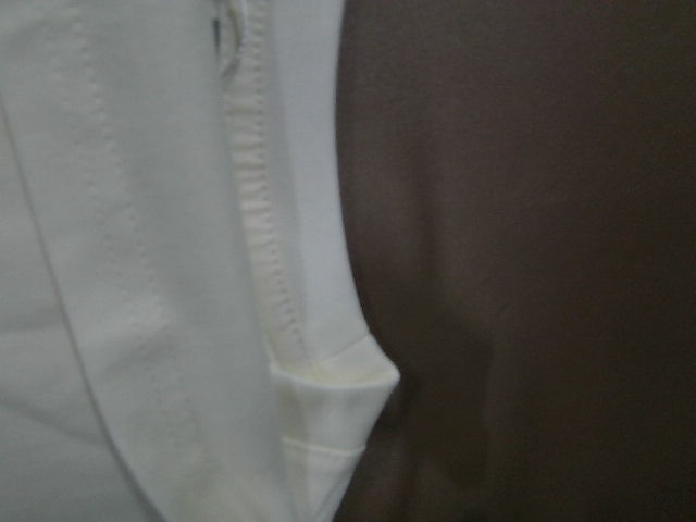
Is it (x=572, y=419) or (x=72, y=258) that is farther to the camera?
(x=572, y=419)

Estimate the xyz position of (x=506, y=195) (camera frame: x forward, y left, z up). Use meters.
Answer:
(0.144, -0.045, 0.018)

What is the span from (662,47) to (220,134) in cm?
12.9

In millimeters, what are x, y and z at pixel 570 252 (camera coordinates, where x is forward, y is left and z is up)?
(153, -67, 2)

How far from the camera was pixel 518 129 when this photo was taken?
0.141 metres

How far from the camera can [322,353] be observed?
0.140 m

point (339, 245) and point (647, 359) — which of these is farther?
point (647, 359)

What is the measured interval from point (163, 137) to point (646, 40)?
136mm

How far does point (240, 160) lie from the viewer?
124 mm

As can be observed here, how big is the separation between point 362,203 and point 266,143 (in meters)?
0.030

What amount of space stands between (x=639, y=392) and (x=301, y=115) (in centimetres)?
14.4

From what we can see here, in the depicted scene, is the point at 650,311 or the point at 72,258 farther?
the point at 650,311

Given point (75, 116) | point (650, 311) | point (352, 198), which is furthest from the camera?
point (650, 311)

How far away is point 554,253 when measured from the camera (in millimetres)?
152

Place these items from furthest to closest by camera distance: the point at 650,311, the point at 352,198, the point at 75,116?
1. the point at 650,311
2. the point at 352,198
3. the point at 75,116

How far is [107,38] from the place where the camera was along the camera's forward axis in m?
0.110

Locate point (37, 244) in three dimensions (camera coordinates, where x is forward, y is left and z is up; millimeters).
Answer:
(115, 71, 3)

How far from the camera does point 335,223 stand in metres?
0.133

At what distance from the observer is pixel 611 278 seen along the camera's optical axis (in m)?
0.158

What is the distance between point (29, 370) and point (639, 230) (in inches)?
6.94

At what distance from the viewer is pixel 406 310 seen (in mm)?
144

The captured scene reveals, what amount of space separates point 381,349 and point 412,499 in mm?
52

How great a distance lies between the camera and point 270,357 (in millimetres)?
136
